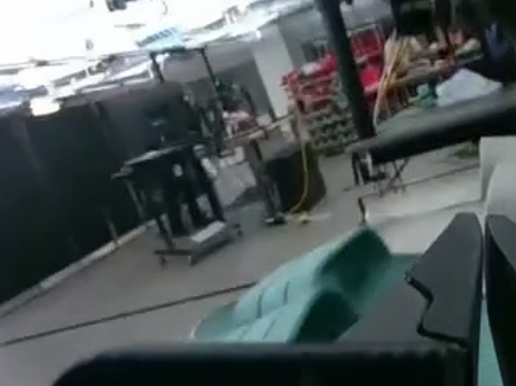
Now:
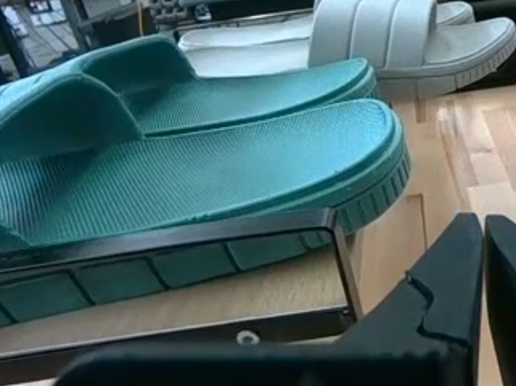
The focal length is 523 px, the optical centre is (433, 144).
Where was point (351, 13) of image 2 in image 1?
[511, 175]
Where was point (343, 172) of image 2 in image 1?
out of view
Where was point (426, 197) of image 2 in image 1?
out of view
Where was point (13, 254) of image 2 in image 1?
out of view
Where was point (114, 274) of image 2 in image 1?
out of view
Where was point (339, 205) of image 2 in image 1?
out of view
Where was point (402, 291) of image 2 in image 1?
on the gripper
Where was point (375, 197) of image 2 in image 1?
out of view
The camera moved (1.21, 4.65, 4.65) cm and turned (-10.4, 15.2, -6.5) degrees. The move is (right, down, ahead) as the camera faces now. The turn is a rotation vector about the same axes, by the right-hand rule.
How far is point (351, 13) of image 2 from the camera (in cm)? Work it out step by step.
Same point in image 1: (511, 175)
Lens distortion: small
Corrected for the turn = (511, 175) rotated by (10.4, -15.2, 6.5) degrees = (373, 80)
Shift in y = 80 - 13 = 67 px
Pixels from centre = 80 - 144 = -64 px
Depth = (focal length × move down - pixels from centre × move ahead) / shift = (523 × 4.65 - (-64) × 4.65) / 67 = (2431.95 - (-297.6)) / 67 = 2729.55 / 67 = 40.7 cm
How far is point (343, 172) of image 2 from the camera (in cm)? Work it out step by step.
Same point in image 1: out of view, so can't triangulate
Depth ≈ 19.8 cm
